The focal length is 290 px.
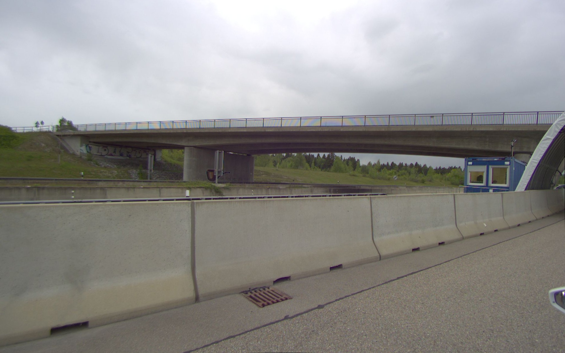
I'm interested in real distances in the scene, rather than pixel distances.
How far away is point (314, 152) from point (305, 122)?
1349cm

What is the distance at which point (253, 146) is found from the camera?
45233mm

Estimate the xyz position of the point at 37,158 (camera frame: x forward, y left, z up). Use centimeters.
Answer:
(4398, 3757, 287)

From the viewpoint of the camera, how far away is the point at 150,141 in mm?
46994

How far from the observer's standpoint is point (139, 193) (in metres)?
20.2

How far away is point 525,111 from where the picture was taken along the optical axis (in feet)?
86.5

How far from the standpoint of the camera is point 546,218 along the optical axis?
1223 centimetres

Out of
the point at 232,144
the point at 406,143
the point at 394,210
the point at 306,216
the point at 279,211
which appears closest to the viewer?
the point at 279,211

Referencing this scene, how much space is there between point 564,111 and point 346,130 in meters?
20.7

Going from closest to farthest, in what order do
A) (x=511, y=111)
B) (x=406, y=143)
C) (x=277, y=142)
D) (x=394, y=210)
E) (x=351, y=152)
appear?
(x=394, y=210), (x=511, y=111), (x=406, y=143), (x=277, y=142), (x=351, y=152)

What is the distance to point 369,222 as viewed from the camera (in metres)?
5.57

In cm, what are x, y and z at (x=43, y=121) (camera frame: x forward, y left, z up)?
(5463, 4542, 1042)

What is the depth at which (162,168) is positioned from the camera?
190 ft

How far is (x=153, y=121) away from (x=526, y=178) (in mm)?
44505

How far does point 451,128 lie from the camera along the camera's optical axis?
28461 millimetres

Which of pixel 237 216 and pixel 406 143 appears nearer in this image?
pixel 237 216

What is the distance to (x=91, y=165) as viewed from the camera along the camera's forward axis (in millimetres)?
48043

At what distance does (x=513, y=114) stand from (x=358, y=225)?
98.0 feet

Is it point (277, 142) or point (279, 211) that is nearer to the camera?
point (279, 211)

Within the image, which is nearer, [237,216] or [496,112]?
[237,216]

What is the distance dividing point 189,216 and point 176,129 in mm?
41851

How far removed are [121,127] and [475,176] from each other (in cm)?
4881

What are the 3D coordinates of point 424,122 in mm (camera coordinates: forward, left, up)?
(29545, -14288, 5496)
